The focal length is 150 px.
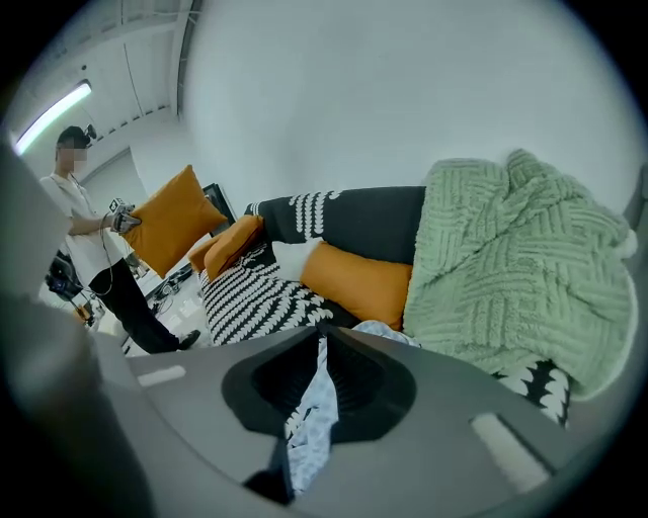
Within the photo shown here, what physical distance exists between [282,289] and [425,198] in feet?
1.779

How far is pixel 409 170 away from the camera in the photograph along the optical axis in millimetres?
342

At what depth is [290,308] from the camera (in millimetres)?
482

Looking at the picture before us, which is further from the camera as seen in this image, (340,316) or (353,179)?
(353,179)

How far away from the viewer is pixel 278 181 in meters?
0.774

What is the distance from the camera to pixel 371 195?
42.1 cm

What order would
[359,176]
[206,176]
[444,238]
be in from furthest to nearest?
[206,176] > [359,176] > [444,238]

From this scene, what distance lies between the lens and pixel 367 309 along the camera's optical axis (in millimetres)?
371

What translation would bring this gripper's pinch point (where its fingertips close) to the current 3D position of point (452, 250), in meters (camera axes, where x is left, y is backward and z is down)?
(-0.249, -0.131, -0.060)

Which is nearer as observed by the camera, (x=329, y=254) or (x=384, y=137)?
(x=384, y=137)

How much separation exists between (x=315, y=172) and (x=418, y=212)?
0.426 metres

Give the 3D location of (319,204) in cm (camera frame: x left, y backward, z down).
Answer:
(1.5, -56.6, -18.9)

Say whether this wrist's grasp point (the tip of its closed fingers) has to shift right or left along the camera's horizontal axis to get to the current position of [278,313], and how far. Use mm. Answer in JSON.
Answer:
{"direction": "left", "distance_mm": 142}

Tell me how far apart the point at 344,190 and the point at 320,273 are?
0.970ft

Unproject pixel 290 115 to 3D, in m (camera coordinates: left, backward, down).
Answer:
(0.133, -0.482, -0.557)

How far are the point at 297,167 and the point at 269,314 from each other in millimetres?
613

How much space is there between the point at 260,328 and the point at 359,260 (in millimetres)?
384

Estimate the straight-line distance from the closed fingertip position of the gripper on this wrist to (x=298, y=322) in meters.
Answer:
0.369

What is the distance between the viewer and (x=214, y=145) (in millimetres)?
1178

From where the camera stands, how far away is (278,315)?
0.477 m

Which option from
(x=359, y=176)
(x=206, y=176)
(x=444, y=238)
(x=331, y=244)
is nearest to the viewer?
(x=444, y=238)

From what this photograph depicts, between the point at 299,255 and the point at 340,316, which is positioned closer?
the point at 340,316

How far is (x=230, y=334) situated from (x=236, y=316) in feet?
0.262

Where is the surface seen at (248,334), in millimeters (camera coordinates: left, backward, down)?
(246, -441, 264)

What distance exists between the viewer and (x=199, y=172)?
2.020m

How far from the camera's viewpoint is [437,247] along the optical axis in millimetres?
257

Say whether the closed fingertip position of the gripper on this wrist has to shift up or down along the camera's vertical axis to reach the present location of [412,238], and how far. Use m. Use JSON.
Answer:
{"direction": "up", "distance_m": 0.093}
